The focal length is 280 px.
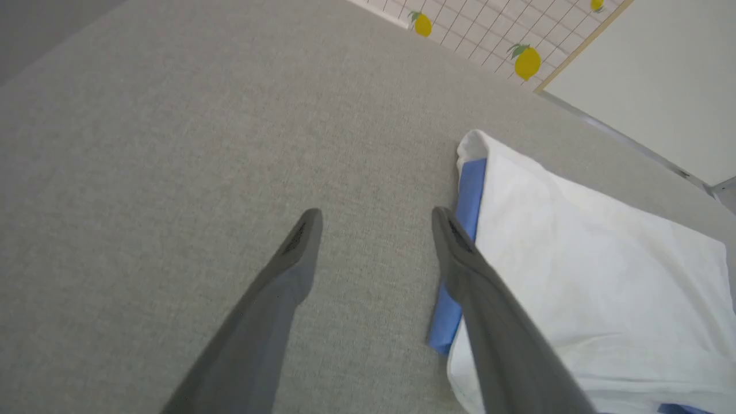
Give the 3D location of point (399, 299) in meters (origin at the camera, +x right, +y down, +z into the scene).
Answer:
(0.024, 0.071, 0.195)

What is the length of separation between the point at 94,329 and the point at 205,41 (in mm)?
243

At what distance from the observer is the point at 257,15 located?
0.299 meters

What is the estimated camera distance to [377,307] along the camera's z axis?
0.619 feet

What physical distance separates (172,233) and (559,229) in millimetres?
290

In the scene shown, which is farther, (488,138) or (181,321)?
(488,138)

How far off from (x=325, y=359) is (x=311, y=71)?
248mm

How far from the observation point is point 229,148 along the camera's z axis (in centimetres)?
20.9

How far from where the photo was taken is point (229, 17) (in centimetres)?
28.4

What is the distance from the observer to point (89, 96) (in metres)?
0.197

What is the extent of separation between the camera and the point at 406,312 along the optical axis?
19.3 cm

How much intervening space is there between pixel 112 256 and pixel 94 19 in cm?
22.2

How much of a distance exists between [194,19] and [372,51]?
184mm

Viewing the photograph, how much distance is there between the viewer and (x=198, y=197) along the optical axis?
18.6 cm

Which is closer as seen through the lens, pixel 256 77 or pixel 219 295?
pixel 219 295

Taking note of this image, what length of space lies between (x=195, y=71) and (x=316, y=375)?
0.250m

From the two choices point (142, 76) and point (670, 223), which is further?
point (670, 223)

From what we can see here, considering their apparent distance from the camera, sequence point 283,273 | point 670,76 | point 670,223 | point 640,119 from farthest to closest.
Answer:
point 640,119 → point 670,76 → point 670,223 → point 283,273

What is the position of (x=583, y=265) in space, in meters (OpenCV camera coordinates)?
(0.186, 0.059, 0.235)

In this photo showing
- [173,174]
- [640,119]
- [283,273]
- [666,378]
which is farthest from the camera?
[640,119]

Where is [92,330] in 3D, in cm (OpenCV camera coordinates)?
(-14.3, 7.1, 14.1)

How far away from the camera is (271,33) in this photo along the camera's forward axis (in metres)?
0.290

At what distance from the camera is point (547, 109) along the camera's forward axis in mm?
393
